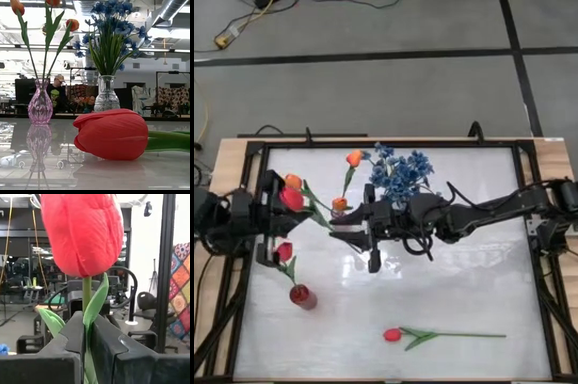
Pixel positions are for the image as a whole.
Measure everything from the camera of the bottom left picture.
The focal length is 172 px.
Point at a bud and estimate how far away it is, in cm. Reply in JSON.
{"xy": [81, 233], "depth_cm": 8.1}
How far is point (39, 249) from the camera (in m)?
4.95
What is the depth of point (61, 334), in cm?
7.5
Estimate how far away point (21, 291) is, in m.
4.66
